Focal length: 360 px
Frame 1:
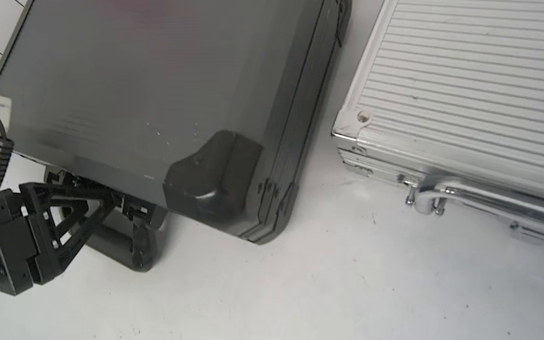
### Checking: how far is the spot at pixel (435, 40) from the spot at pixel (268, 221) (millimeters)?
138 millimetres

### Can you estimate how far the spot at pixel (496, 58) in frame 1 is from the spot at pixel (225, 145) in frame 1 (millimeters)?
147 millimetres

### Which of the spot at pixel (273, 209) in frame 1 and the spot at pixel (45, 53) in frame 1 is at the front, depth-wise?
the spot at pixel (273, 209) in frame 1

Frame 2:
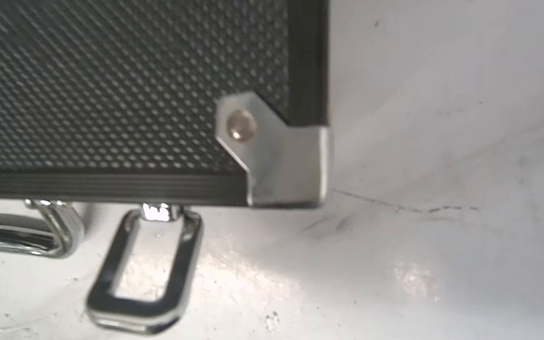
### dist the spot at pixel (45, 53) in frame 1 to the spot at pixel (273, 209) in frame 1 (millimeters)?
276 millimetres

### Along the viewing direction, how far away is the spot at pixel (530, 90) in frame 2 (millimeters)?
125 millimetres

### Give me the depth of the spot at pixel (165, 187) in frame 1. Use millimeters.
214 millimetres

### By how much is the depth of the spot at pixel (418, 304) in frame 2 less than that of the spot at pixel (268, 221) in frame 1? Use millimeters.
101 millimetres

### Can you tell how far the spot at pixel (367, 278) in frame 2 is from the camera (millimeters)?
139 millimetres

